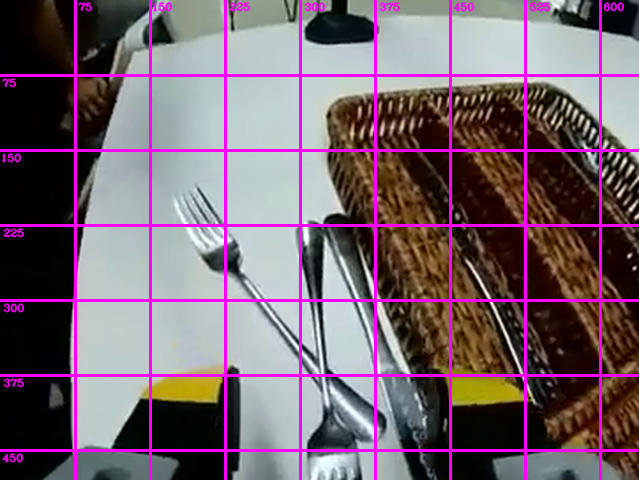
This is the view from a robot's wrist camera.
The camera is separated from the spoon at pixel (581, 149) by 27.9 centimetres.
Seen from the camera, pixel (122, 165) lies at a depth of 30.8 centimetres.
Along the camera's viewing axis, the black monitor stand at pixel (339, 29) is 43.7 centimetres out.
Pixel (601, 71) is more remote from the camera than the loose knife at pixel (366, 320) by 23.8 centimetres.
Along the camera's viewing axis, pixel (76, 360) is 19.8 centimetres out.
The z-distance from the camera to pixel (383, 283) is 21.7 centimetres.
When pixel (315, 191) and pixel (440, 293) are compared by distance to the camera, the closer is pixel (440, 293).
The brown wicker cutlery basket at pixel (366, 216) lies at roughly 22.8 centimetres from the camera.
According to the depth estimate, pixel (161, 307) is 22.4 centimetres from the camera.
